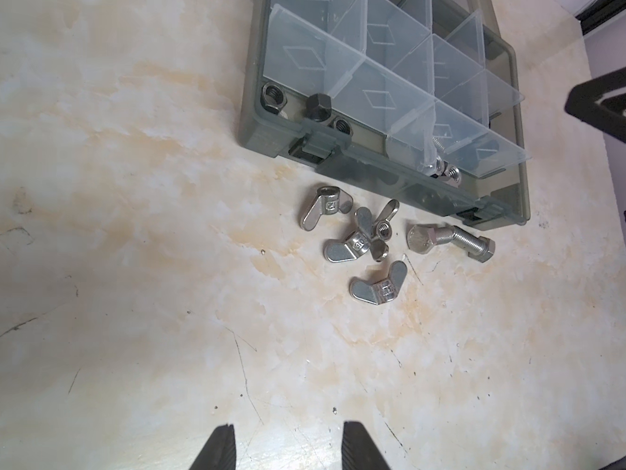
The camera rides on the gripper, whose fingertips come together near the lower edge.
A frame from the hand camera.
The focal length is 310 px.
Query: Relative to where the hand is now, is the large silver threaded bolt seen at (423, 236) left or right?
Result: Right
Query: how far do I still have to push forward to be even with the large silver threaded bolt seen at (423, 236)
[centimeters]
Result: 20.4 centimeters
